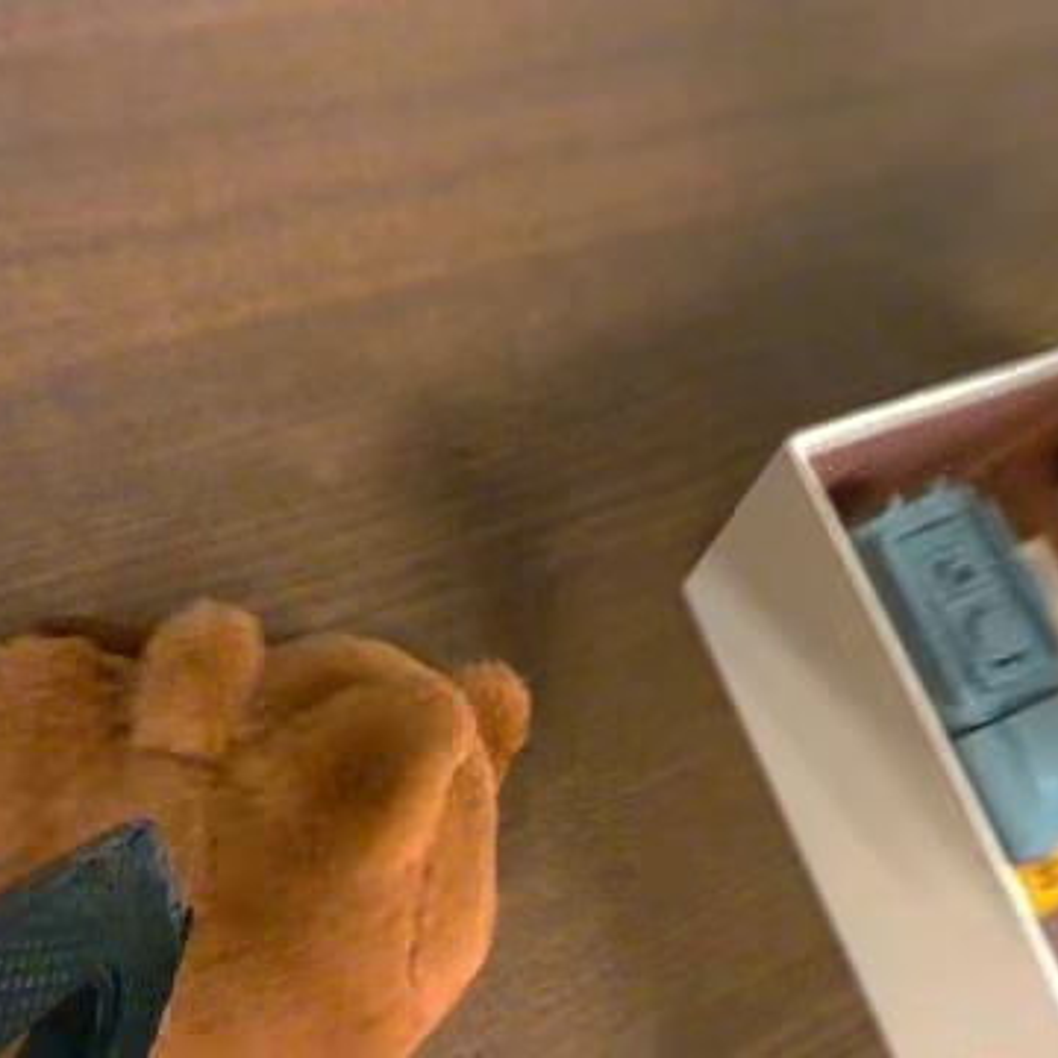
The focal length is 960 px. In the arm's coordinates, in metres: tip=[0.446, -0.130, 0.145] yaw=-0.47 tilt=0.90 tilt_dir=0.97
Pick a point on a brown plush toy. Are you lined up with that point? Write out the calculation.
Brown plush toy: at (230, 809)
Spot straight below the gripper: (536, 928)
Offset right in the image ≈ -0.058 m
Offset up in the image ≈ 0.015 m
Image right, in the arm's axes = (cos(yaw), sin(yaw)) = (cos(-0.47), sin(-0.47)) = (0.892, -0.453)
Image up, in the arm's axes = (-sin(yaw), cos(yaw)) = (0.453, 0.892)
Move = offset right · image right + offset up · image up = -0.058 · (0.892, -0.453) + 0.015 · (0.453, 0.892) = (-0.045, 0.040) m
New position = tip + move = (0.446, -0.130) + (-0.045, 0.040) = (0.401, -0.090) m
Length of the move = √((-0.045)² + 0.040²) = 0.060 m
Lined up (within 0.02 m)? 0.060 ≥ 0.02, so no
